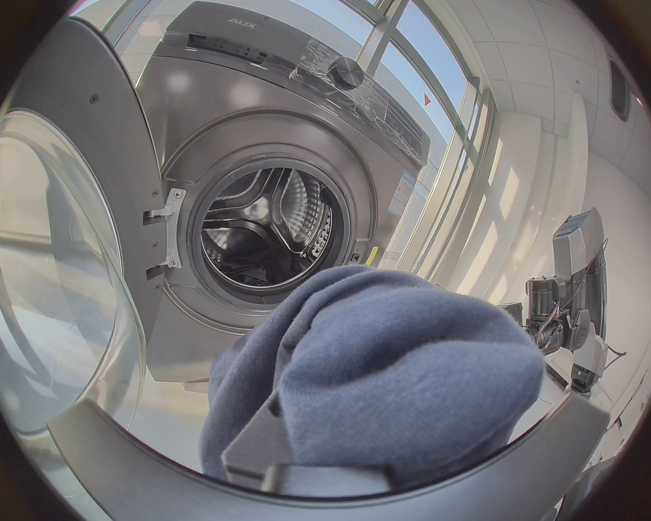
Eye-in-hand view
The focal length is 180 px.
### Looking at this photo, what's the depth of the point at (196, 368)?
About 35.0 centimeters from the camera.

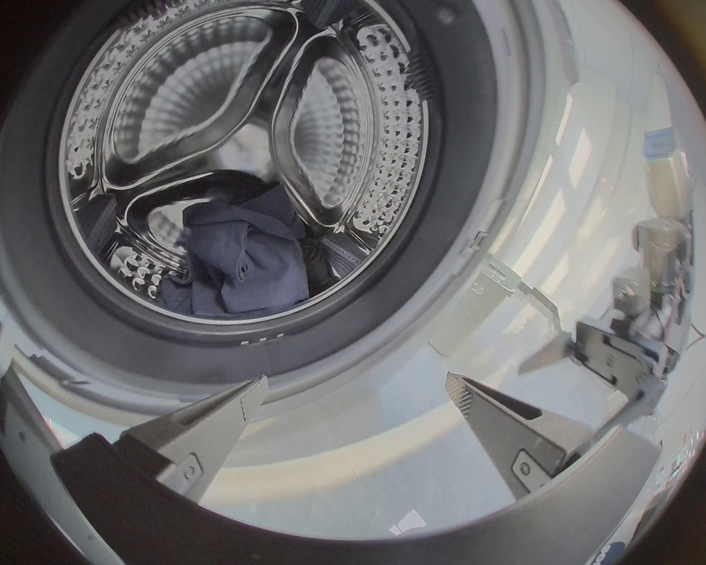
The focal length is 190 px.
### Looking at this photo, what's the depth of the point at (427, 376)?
About 57.5 centimeters from the camera.

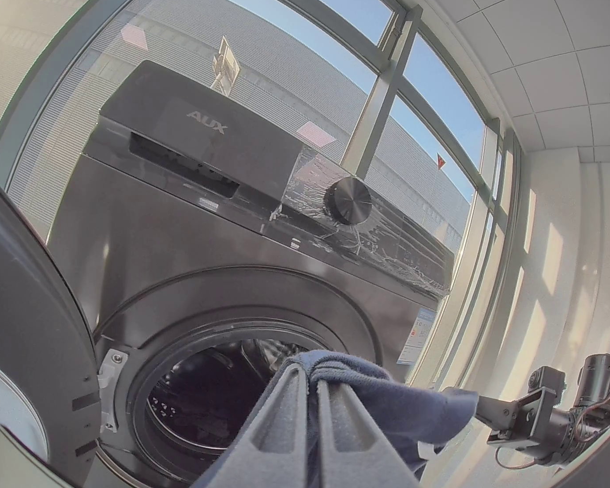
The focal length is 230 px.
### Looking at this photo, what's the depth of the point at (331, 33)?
About 103.7 centimeters from the camera.

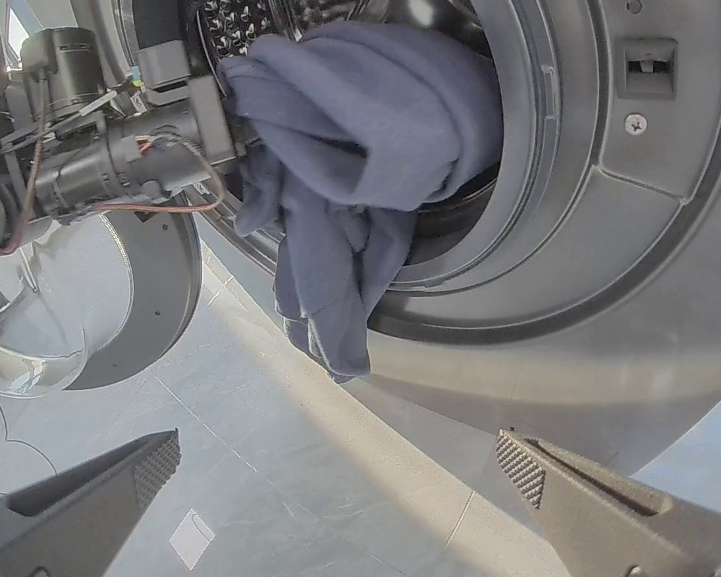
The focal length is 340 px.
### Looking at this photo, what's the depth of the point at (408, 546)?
About 39.4 centimeters from the camera.

